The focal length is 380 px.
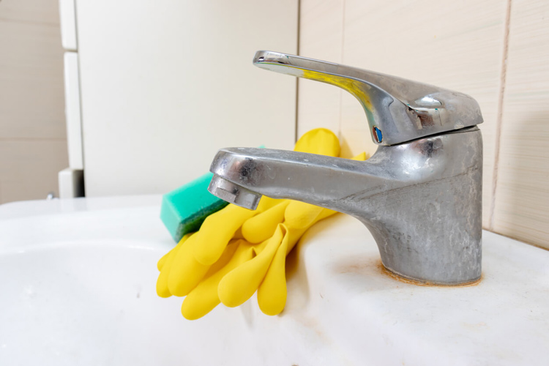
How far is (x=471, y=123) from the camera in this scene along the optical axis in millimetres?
229

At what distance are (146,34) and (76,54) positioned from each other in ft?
0.37

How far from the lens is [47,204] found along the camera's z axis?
1.88ft

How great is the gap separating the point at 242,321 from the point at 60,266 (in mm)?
247

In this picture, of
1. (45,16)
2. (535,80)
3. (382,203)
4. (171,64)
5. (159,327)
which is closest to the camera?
(382,203)

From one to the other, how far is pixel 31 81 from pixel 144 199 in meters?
0.61

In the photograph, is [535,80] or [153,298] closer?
[535,80]

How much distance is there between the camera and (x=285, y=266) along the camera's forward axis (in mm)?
336

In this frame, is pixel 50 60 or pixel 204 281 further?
pixel 50 60

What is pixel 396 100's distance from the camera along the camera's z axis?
225mm

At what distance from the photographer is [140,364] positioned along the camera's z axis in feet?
1.29

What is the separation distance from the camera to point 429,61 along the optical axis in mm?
368

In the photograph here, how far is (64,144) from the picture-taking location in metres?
1.02

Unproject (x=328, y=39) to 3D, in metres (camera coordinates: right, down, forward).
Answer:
(0.08, -0.22, 0.57)

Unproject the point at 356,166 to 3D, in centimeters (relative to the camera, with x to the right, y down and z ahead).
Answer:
(5, -1, 21)

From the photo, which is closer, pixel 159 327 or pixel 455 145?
pixel 455 145

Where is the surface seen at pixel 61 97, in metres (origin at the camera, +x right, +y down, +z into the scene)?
(-0.57, -0.23, 1.00)

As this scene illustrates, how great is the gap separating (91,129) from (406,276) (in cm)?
56

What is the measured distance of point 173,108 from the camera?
65 centimetres

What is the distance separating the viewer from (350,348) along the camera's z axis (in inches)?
8.9

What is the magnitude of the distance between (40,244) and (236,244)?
0.25m

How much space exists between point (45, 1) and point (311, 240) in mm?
1017

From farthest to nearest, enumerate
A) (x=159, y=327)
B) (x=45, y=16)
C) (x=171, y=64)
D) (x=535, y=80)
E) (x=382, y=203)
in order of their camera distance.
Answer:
(x=45, y=16) > (x=171, y=64) > (x=159, y=327) > (x=535, y=80) > (x=382, y=203)
